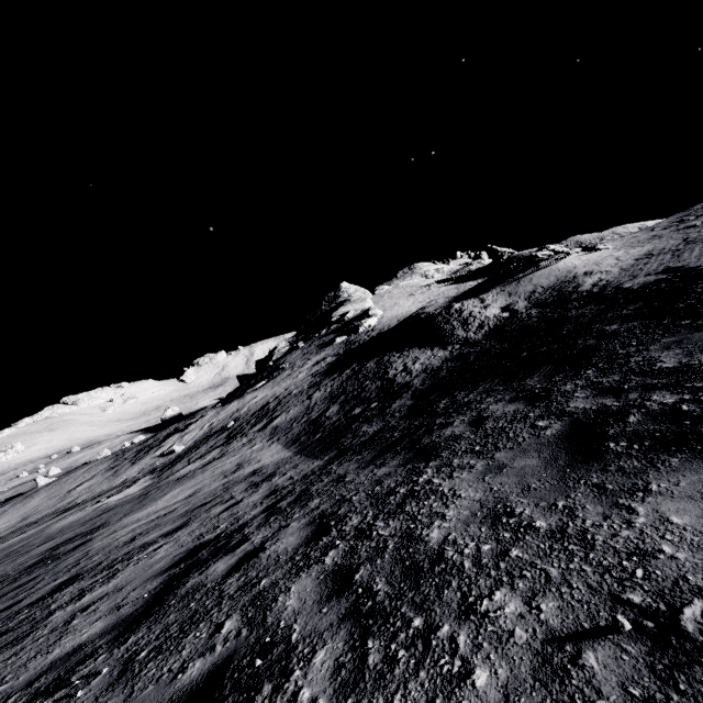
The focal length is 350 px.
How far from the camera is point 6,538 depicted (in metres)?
18.4

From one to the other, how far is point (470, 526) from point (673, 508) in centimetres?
133

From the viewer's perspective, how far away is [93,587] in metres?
5.77

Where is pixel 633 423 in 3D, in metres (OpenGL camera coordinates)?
(2.77, -0.71, -3.46)

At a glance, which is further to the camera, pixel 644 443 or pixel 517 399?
pixel 517 399

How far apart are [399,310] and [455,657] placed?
1946 inches

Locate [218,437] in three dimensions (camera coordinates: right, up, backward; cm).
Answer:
(-915, -591, -2409)

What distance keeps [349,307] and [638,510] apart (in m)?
61.8

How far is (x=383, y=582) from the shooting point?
262cm

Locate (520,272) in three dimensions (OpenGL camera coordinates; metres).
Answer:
(12.42, 5.78, -25.89)

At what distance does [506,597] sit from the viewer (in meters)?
1.99

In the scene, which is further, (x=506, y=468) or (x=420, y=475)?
(x=420, y=475)

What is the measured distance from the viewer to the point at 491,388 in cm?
850

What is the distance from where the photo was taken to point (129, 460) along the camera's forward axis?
29625mm

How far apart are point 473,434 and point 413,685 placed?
4088 millimetres

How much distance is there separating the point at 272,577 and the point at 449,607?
2084mm

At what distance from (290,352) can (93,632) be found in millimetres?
55674

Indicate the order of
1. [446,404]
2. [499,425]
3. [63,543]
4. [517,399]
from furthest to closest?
[63,543] > [446,404] > [517,399] > [499,425]

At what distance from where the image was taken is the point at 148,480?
2144 centimetres

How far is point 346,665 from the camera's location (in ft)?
6.54

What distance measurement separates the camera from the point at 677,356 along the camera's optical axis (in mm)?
4867

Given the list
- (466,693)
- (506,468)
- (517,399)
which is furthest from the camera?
(517,399)

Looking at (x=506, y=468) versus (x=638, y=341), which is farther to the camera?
(x=638, y=341)
